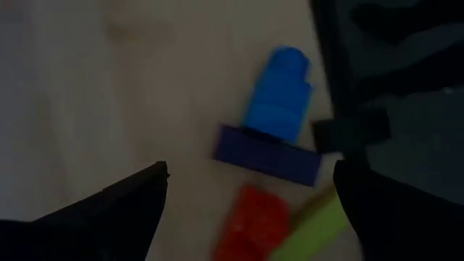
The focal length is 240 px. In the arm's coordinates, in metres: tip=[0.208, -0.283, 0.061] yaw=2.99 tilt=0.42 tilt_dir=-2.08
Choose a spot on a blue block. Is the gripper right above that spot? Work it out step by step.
Blue block: at (247, 151)
Where the gripper would land: (237, 163)
Gap right in the picture ≈ 0.006 m
Gap up in the picture ≈ 0.008 m
Picture right, in the arm's axes = (cos(yaw), sin(yaw)) = (cos(2.99), sin(2.99)) = (-0.989, 0.151)
Picture up, in the arm's axes = (-sin(yaw), cos(yaw)) = (-0.151, -0.989)
Move = gap right × picture right + gap up × picture up = 0.006 × (-0.989, 0.151) + 0.008 × (-0.151, -0.989) = (-0.007, -0.007) m
Target = tip + move = (0.208, -0.283) + (-0.007, -0.007) = (0.201, -0.290) m
Distance to move = √((-0.007)² + (-0.007)²) = 0.010 m
Lined up (within 0.02 m)? 0.010 < 0.02, so yes
